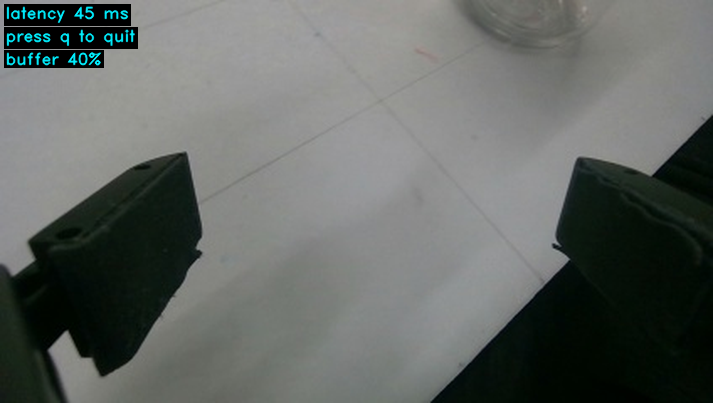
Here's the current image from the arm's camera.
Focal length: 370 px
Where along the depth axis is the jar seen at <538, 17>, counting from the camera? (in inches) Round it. 9 inches or so.
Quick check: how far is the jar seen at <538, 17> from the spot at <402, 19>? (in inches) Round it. Straight line: 3 inches.
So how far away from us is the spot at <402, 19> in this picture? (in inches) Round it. The camera is 8 inches from the spot at <402, 19>.
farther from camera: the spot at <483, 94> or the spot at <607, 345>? The spot at <483, 94> is deeper.
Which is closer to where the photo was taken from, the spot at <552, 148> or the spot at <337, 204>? That would be the spot at <337, 204>.
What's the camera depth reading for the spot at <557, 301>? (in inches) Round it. Close to 6 inches.
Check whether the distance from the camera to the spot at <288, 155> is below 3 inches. no
